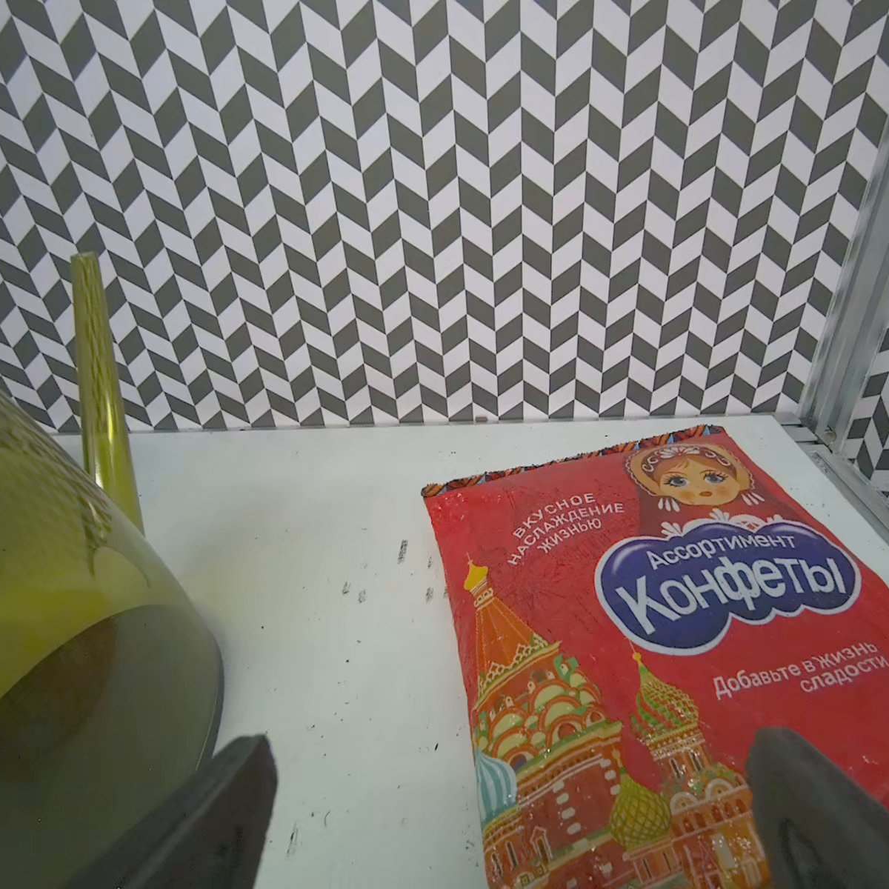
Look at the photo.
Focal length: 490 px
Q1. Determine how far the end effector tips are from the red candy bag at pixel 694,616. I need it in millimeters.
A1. 145 mm.

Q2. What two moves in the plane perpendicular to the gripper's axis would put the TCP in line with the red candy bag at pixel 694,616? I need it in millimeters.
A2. 85 mm to the right and 60 mm down.

